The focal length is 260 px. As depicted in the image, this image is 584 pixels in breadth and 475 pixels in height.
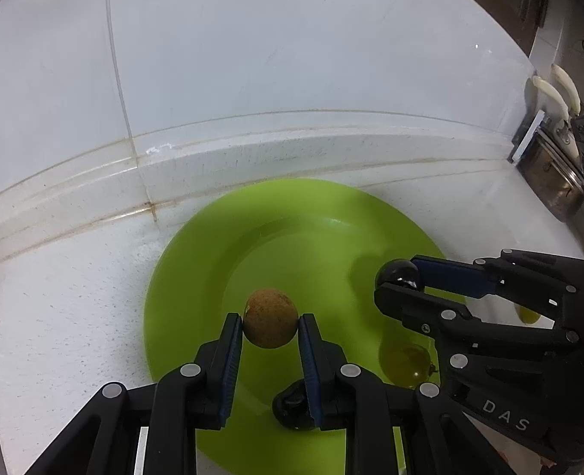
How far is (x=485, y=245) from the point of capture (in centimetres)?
24.4

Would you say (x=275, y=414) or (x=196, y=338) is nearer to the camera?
(x=275, y=414)

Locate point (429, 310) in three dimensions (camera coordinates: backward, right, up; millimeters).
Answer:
(-107, 64, -32)

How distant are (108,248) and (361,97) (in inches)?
10.30

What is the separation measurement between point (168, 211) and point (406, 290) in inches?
7.35

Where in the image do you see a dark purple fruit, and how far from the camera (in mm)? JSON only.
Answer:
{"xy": [398, 274], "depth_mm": 136}

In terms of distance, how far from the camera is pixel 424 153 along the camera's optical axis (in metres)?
0.310

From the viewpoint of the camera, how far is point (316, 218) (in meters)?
0.204

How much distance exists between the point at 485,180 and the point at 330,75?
33.0 centimetres

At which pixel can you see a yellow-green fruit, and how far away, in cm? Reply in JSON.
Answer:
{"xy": [404, 360], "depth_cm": 12.8}

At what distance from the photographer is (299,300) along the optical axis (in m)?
0.165

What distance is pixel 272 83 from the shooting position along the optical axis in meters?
0.183

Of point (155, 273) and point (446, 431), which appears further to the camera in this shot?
point (155, 273)

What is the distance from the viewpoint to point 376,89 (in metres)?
0.223

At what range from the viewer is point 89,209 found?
171 millimetres

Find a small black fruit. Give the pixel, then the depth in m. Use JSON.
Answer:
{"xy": [290, 405], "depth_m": 0.106}

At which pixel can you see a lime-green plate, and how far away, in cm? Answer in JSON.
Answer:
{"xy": [204, 263], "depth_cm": 16.1}

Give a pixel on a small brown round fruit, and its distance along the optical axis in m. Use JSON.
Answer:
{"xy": [271, 324], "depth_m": 0.110}

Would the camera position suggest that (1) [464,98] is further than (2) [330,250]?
Yes

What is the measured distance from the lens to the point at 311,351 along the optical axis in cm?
8.9

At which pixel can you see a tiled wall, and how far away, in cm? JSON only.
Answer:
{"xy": [273, 70], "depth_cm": 17.3}

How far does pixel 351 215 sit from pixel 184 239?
0.419 feet

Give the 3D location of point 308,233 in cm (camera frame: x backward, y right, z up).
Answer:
(-19.9, 1.3, 0.3)
